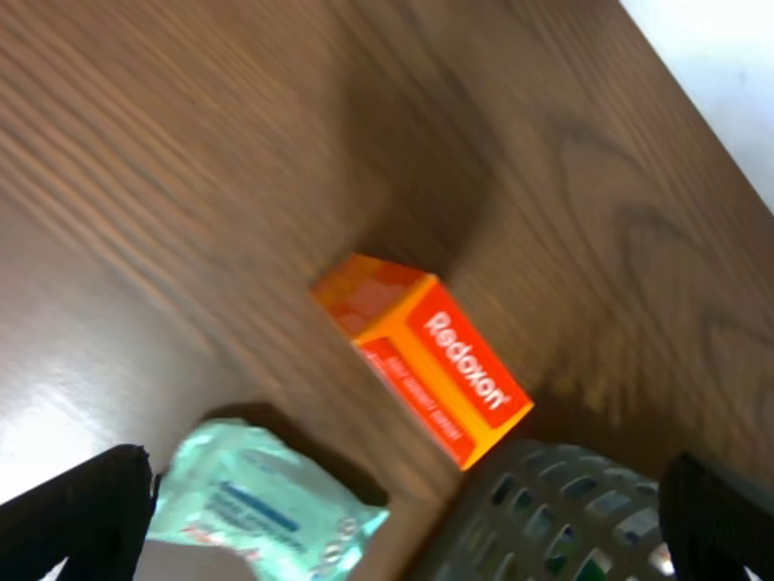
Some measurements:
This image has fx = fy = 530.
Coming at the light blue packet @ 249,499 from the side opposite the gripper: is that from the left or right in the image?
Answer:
Left
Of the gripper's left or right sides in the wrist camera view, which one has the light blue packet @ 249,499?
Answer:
Left
